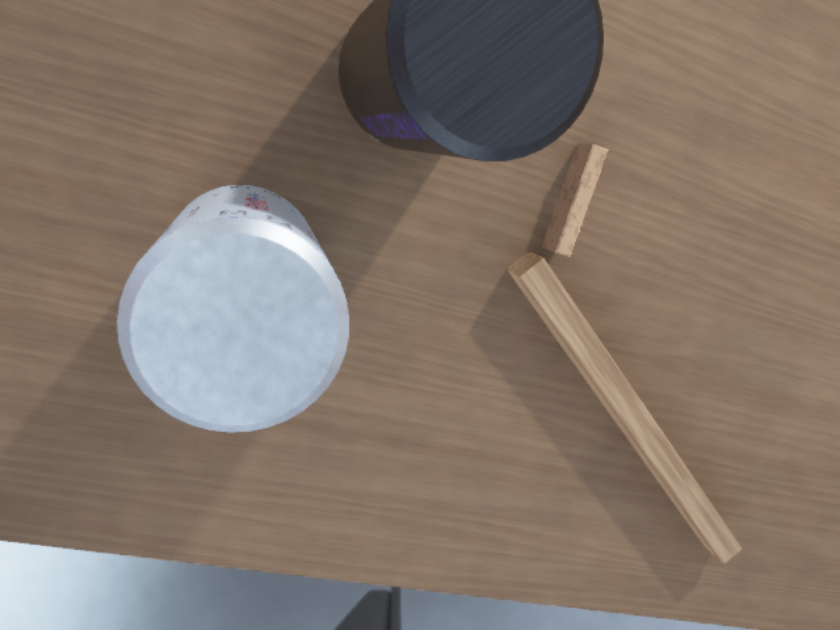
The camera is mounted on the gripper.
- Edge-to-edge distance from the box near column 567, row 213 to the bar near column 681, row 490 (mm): 7
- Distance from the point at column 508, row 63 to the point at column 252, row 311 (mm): 102
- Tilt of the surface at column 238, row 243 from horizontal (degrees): 0
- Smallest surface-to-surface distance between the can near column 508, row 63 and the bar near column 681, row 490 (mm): 70
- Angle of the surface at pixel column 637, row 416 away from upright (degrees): 90
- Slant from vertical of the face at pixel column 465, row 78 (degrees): 90
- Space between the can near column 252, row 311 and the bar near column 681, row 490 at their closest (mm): 96
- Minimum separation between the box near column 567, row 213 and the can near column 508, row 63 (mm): 57
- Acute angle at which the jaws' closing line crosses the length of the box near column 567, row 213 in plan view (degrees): 72
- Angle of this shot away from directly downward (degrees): 20
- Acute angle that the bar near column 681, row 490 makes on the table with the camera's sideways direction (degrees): 53
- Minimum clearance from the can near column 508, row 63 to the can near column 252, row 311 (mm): 46
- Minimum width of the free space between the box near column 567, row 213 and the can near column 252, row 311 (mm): 114
